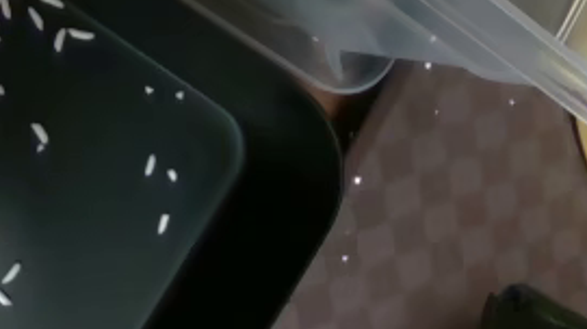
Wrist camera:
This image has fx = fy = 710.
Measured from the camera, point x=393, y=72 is 227 mm away.
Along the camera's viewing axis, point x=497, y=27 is 117 mm out.
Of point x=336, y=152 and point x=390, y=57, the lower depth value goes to point x=336, y=152.
